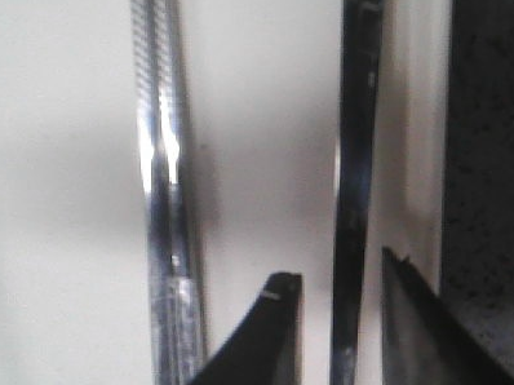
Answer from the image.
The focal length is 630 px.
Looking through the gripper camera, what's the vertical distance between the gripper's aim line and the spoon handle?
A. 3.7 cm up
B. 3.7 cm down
A
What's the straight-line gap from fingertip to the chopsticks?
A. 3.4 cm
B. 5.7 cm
B
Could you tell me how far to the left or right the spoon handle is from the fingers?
0.3 cm to the right
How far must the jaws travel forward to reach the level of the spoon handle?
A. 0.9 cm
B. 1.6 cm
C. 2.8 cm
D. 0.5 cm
C
